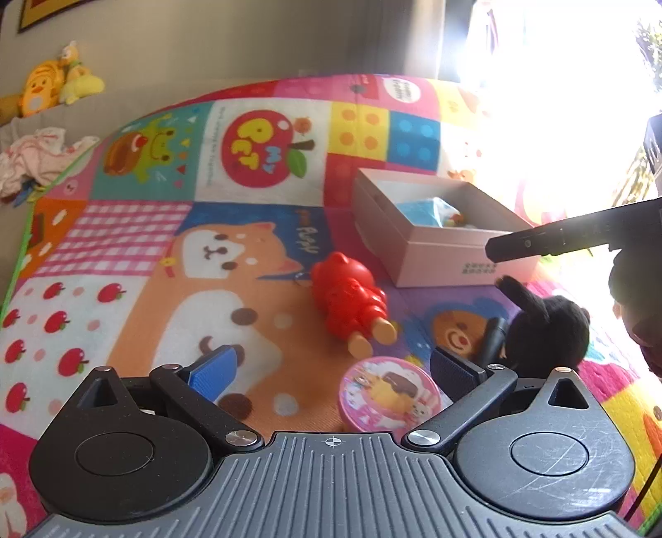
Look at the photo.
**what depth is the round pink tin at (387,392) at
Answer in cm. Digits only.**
15.2

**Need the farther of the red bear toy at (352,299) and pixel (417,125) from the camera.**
pixel (417,125)

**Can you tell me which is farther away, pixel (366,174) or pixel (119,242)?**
pixel (366,174)

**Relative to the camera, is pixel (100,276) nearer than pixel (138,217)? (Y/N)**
Y.

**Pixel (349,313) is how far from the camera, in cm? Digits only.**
21.4

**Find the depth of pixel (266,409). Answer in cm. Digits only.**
18.0

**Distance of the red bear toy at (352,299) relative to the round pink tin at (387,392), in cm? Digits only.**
7.8

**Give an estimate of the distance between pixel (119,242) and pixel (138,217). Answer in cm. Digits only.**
7.6

